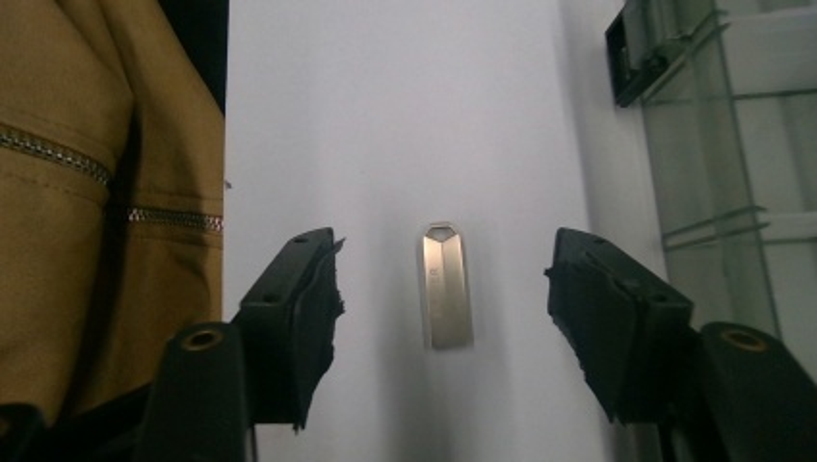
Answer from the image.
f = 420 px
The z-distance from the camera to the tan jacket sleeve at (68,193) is 0.141 m.
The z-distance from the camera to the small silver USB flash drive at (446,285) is 0.130 m.
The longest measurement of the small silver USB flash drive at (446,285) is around 0.038 m.
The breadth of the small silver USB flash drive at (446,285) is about 0.013 m.
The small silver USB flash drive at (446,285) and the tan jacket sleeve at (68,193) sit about 0.131 m from each other.
